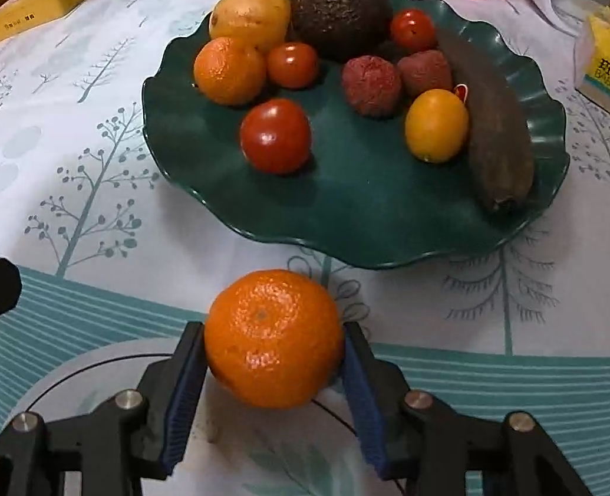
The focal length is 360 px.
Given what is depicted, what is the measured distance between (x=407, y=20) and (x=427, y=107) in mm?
65

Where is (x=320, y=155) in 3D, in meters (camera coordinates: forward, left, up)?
(0.170, -0.008, 0.044)

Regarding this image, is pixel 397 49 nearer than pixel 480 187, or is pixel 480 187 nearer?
pixel 480 187

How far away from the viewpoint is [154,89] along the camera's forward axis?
0.568ft

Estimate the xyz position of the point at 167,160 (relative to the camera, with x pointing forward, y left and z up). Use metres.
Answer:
(0.147, 0.060, 0.039)

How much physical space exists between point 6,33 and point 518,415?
26.70 inches

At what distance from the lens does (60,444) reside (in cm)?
6.1

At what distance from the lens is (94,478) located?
0.050 meters

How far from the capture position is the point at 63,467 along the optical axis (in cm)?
6.0

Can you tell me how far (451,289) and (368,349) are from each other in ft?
0.192

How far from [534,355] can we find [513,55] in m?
0.190

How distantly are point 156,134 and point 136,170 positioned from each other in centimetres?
3.4

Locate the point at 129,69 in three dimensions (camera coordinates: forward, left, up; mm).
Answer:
(232, 134, 140)

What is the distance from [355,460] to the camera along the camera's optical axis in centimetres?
11.3

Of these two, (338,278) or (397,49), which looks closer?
(338,278)

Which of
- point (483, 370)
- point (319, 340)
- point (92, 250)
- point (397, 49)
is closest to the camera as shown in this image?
point (319, 340)

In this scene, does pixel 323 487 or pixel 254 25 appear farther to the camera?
pixel 254 25

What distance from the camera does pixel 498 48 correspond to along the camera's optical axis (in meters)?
0.195

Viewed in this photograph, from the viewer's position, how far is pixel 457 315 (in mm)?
137

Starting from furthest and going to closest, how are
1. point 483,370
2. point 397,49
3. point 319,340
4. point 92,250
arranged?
1. point 397,49
2. point 92,250
3. point 483,370
4. point 319,340

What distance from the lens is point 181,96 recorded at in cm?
18.1

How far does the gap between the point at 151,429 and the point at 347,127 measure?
6.33 inches

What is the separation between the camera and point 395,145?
0.563 feet
